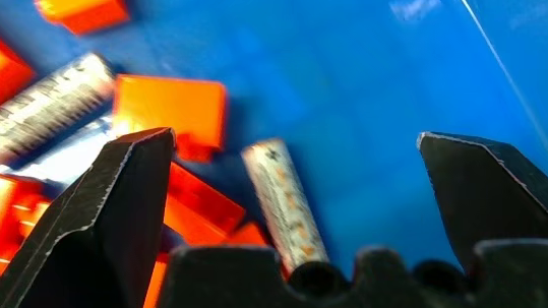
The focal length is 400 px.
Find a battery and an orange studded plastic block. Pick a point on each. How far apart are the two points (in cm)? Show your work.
Battery: at (266, 159), depth ~ 12.4 cm
Orange studded plastic block: at (187, 106), depth ~ 12.2 cm
Gap across the image ~ 2.9 cm
Depth gap = 12.4 - 12.2 = 0.2 cm
Distance = sqrt(gap across the image**2 + depth gap**2) = sqrt(2.9**2 + 0.2**2) = 2.9 cm
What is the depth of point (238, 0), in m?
0.14
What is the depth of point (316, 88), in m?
0.14
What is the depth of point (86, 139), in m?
0.13
